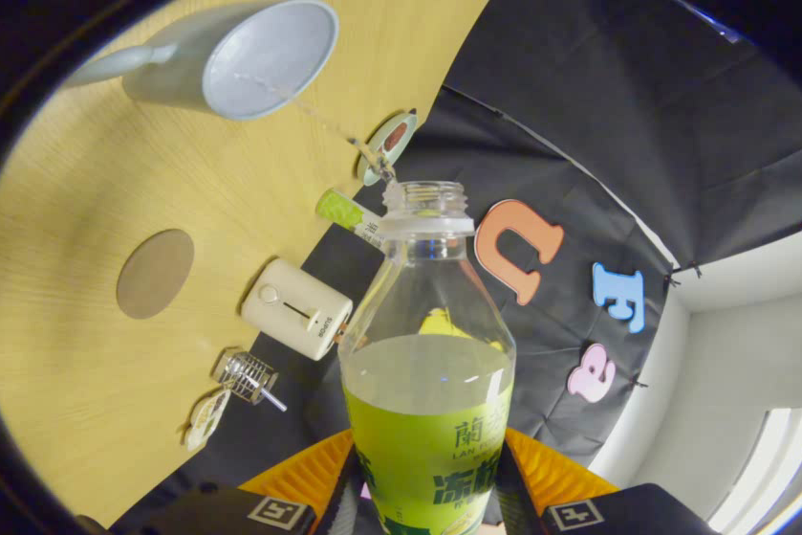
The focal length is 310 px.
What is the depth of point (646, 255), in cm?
111.5
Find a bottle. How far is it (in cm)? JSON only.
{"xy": [427, 343], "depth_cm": 9.1}
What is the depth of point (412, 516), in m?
0.100
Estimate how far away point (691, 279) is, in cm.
121.1
